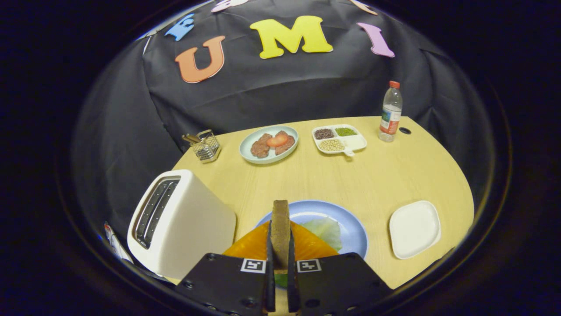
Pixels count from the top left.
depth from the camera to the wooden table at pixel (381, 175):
299 millimetres
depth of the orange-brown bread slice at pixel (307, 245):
89 millimetres
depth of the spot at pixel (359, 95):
599 millimetres
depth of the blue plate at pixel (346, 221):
211 millimetres
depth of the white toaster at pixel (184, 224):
127 millimetres
